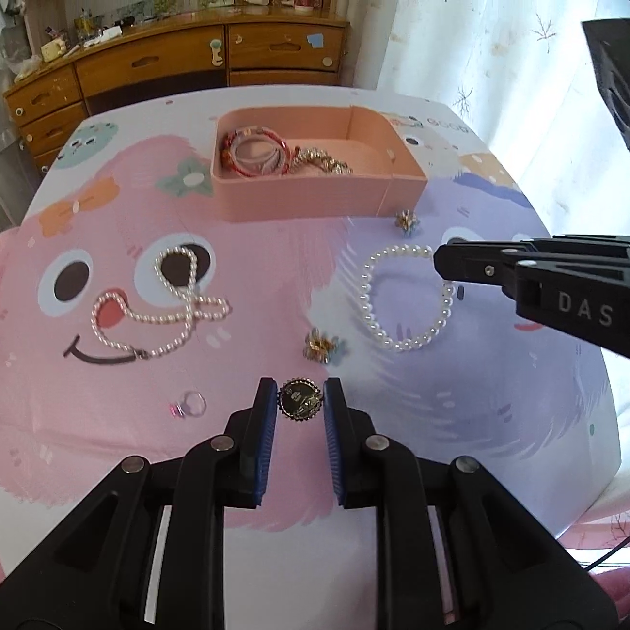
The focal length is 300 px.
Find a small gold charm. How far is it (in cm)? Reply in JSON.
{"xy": [299, 399], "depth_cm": 12.4}
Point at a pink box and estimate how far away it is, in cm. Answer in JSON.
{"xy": [385, 182], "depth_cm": 22.0}
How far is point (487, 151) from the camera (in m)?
0.360
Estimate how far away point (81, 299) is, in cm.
19.7
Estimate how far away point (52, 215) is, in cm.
23.4
